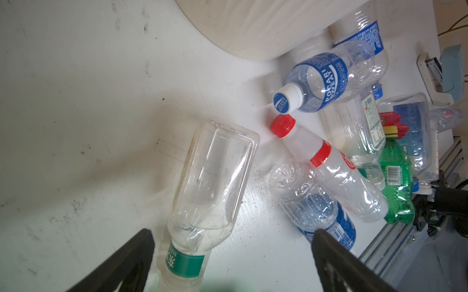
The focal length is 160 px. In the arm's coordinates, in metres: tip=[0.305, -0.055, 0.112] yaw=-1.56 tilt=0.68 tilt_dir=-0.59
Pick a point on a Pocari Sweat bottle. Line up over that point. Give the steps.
Pocari Sweat bottle: at (314, 211)
Spot straight below the gripper: (209, 212)
Error right in the picture ~ 0.122 m
Error up in the picture ~ -0.013 m
Picture right, in the arm's axes = (cos(yaw), sin(yaw)) = (cos(-1.56), sin(-1.56)) = (0.011, -1.000)
Picture up, in the arm's axes = (-sin(yaw), cos(yaw)) = (1.000, 0.011)
Move = error right * picture right + error up * picture up = 0.122 * (0.011, -1.000) + (-0.013) * (1.000, 0.011) = (-0.012, -0.122) m
New position = tip + move = (0.305, -0.055) + (-0.012, -0.122) = (0.293, -0.177) m
Length of the move = sqrt((-0.012)**2 + (-0.122)**2) = 0.123 m
Lined up before moving (within 0.02 m)? 0.123 >= 0.02, so no
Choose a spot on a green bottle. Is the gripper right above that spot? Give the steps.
Green bottle: at (395, 161)
Spot straight below the gripper: (209, 212)
Error right in the picture ~ 0.325 m
Error up in the picture ~ 0.037 m
Picture right, in the arm's axes = (cos(yaw), sin(yaw)) = (cos(-1.56), sin(-1.56)) = (0.011, -1.000)
Picture up, in the arm's axes = (-sin(yaw), cos(yaw)) = (1.000, 0.011)
Move = error right * picture right + error up * picture up = 0.325 * (0.011, -1.000) + 0.037 * (1.000, 0.011) = (0.041, -0.325) m
New position = tip + move = (0.305, -0.055) + (0.041, -0.325) = (0.346, -0.380) m
Length of the move = sqrt(0.041**2 + (-0.325)**2) = 0.328 m
Lined up (within 0.02 m)? 0.328 >= 0.02, so no
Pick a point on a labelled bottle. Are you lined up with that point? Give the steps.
Labelled bottle: at (334, 72)
Spot straight below the gripper: (209, 212)
Error right in the picture ~ 0.142 m
Error up in the picture ~ 0.136 m
Picture right, in the arm's axes = (cos(yaw), sin(yaw)) = (cos(-1.56), sin(-1.56)) = (0.011, -1.000)
Picture up, in the arm's axes = (-sin(yaw), cos(yaw)) = (1.000, 0.011)
Move = error right * picture right + error up * picture up = 0.142 * (0.011, -1.000) + 0.136 * (1.000, 0.011) = (0.138, -0.141) m
New position = tip + move = (0.305, -0.055) + (0.138, -0.141) = (0.443, -0.196) m
Length of the move = sqrt(0.138**2 + (-0.141)**2) = 0.197 m
Lined up (within 0.02 m)? 0.197 >= 0.02, so no
